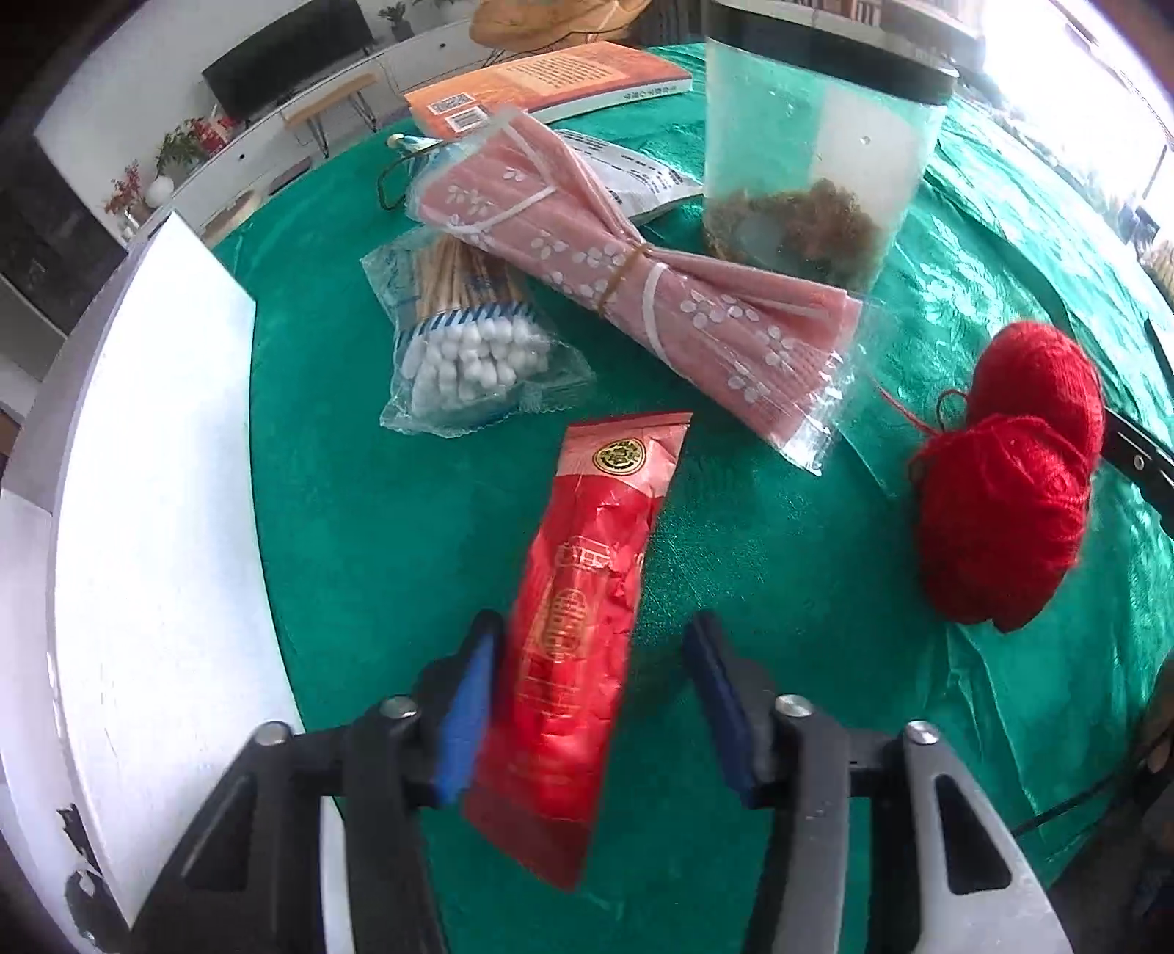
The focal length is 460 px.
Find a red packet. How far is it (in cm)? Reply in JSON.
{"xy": [532, 800], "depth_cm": 8.9}
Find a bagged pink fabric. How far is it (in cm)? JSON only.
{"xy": [760, 339], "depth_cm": 11.8}
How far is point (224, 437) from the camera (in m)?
0.15
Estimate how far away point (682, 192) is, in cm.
17.9
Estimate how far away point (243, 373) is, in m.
0.17
